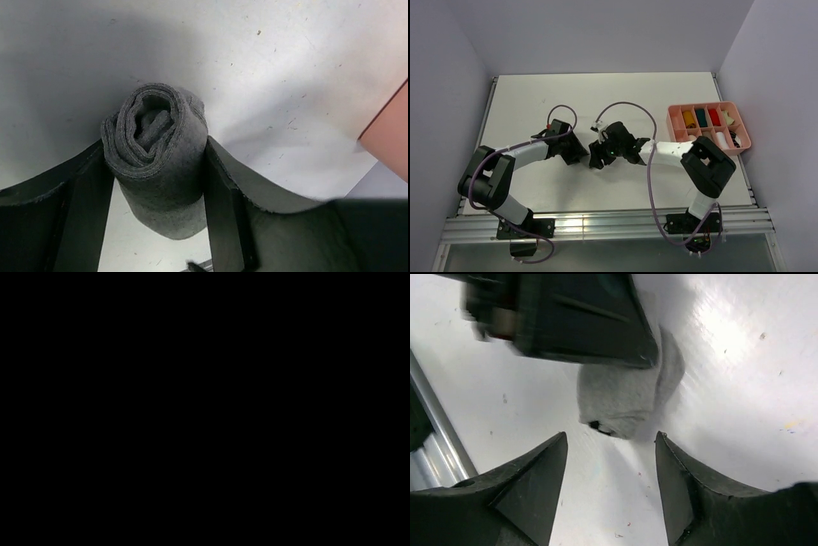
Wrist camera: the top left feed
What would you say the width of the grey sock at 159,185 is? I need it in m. Close to 0.041 meters.
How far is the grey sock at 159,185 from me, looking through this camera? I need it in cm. Somewhere near 11.7 centimeters.
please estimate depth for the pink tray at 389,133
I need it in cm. Approximately 37.6 centimeters.
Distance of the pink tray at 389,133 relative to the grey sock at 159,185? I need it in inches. About 15.4 inches apart.
